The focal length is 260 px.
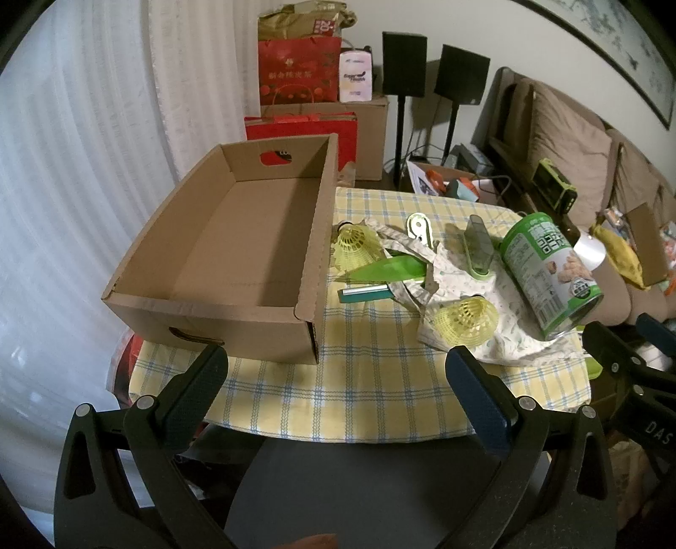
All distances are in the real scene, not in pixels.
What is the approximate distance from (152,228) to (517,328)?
0.47 metres

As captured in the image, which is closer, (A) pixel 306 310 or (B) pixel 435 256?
(A) pixel 306 310

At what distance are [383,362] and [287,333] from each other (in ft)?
0.36

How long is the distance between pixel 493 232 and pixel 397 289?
9.27 inches

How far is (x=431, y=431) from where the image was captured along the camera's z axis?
0.20m

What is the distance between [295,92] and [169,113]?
1.441 ft

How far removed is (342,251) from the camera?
348 mm

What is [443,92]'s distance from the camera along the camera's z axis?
75.0cm

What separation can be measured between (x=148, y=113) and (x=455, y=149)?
47.34 inches

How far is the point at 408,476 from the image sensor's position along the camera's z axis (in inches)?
6.66

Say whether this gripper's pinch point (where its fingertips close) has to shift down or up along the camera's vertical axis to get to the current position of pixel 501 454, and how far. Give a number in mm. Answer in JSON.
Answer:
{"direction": "down", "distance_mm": 20}

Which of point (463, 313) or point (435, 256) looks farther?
point (435, 256)

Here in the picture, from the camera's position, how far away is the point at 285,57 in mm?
518

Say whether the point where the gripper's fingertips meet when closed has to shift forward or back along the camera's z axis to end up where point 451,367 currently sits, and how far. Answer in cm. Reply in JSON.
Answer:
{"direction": "back", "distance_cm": 3.4}

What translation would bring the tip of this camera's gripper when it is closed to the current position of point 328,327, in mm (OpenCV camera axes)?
(-8, 25, 143)

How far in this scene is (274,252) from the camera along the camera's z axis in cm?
34.7

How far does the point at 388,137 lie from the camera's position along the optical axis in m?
1.04

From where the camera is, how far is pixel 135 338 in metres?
0.39

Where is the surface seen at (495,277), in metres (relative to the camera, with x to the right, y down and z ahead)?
(0.214, 0.009, 0.304)

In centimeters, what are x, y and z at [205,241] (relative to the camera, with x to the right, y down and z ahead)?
(-20.3, -4.7, 36.8)

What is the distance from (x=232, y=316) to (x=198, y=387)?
0.11m

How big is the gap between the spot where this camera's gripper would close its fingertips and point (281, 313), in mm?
66

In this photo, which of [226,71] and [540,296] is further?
[226,71]

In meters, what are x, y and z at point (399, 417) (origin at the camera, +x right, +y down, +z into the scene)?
(0.058, 0.135, 0.209)

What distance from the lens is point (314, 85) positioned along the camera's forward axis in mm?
587

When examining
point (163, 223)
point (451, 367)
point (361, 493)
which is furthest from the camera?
point (163, 223)

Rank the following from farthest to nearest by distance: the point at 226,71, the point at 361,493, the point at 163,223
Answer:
the point at 226,71, the point at 163,223, the point at 361,493
